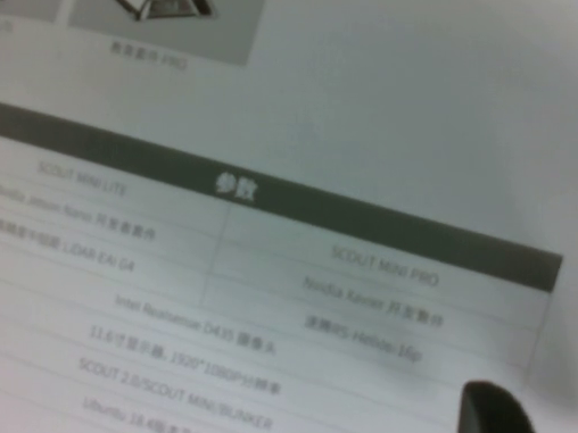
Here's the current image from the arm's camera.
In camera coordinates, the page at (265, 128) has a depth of 15 cm.
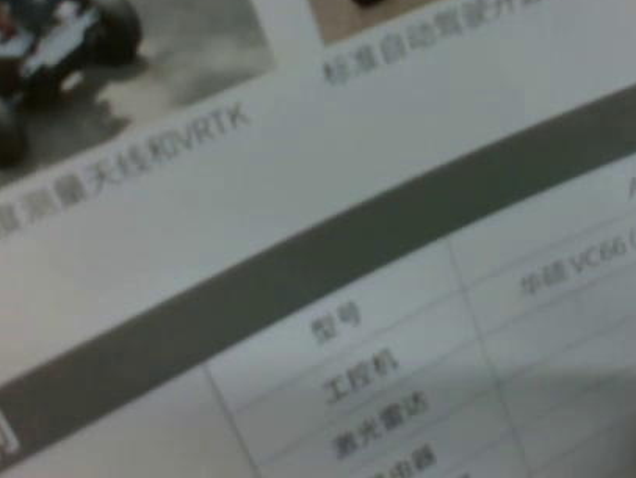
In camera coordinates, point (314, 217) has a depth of 9 cm.
